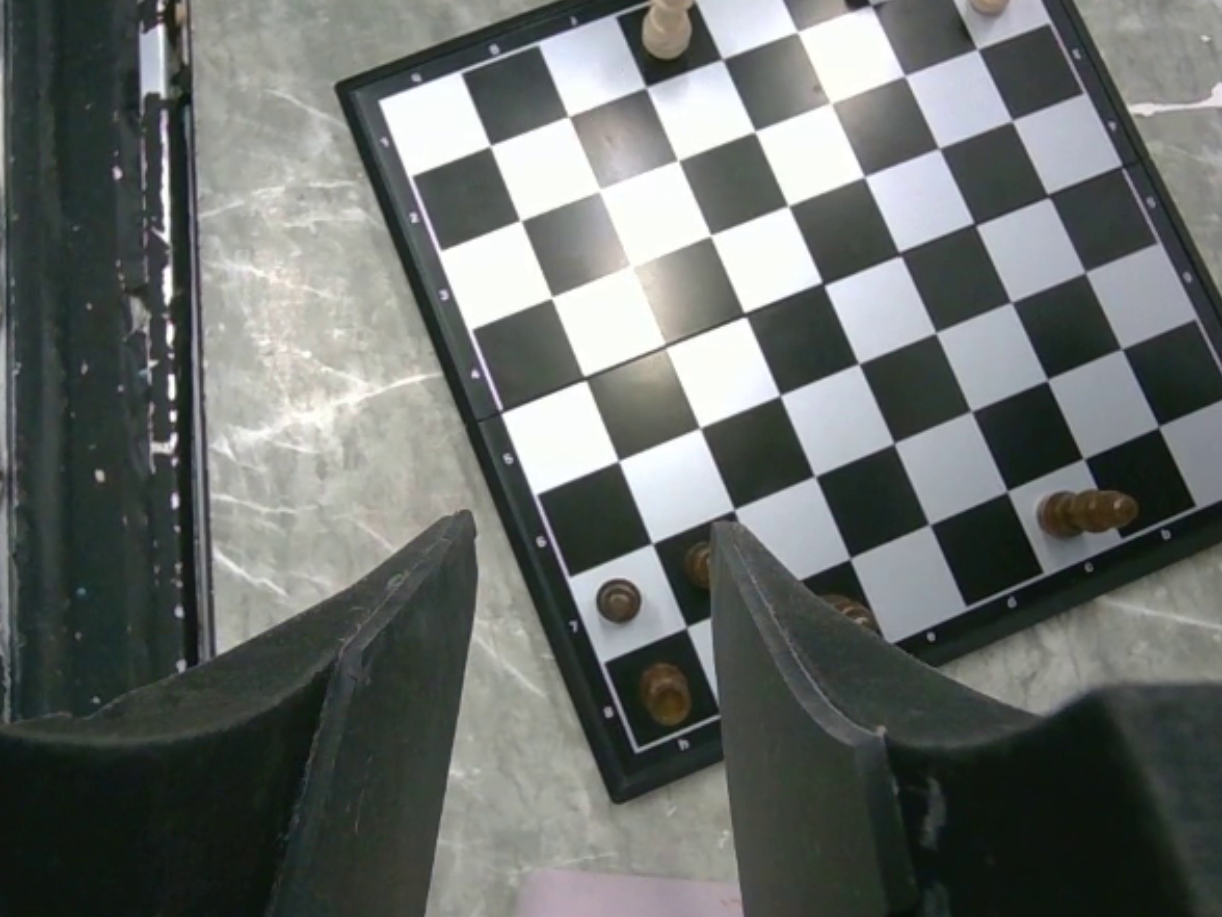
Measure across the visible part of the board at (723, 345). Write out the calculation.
Physical span ~ 27.9 cm
Edges: (474, 444), (1156, 175)
Span in the image = sqrt((1156 - 474)**2 + (444 - 175)**2) = 733 px
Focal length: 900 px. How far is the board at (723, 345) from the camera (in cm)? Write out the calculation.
Distance from the camera = focal length * physical span / span in the image = 900 * 27.9 / 733 = 34.3 cm
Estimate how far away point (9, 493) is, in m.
0.330
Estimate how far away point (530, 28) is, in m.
0.344
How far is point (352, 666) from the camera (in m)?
0.084
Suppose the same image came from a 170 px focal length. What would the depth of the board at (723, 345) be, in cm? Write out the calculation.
Distance from the camera = focal length * physical span / span in the image = 170 * 27.9 / 733 = 6.5 cm
